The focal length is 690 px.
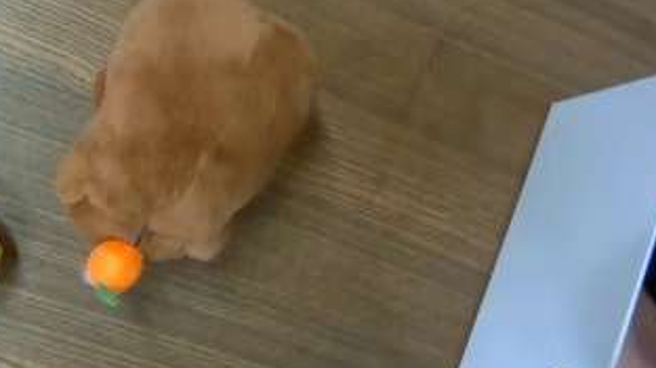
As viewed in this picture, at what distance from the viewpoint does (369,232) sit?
0.34 metres

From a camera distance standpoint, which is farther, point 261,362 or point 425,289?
point 425,289

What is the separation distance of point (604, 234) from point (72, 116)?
23.1 cm

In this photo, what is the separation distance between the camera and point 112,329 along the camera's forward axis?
0.959 feet

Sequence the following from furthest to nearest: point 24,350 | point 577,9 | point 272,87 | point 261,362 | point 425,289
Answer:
point 577,9 > point 425,289 > point 261,362 > point 24,350 > point 272,87

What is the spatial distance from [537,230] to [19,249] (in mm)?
238

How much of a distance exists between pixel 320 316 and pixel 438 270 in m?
0.06

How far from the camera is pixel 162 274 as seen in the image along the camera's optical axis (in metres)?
0.30

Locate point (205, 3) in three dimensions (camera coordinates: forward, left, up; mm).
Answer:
(241, 44, 65)

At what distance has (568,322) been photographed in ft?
0.97

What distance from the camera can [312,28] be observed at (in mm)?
336

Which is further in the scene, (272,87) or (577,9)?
(577,9)

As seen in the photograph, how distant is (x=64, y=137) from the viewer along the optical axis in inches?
11.43

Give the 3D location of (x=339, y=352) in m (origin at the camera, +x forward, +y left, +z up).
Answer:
(0.328, -0.004, -0.079)

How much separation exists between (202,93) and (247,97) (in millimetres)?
15

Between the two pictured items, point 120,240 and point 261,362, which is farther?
point 261,362

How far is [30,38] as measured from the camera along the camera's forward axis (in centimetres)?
28.8

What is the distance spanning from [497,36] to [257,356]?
0.20m

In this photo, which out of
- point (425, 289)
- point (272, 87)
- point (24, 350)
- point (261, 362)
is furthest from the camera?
point (425, 289)

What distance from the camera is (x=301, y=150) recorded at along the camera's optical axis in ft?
1.08

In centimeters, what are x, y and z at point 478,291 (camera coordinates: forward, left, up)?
(35.6, -7.2, -5.3)

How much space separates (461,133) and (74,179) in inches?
7.83

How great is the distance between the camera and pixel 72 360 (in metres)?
0.28
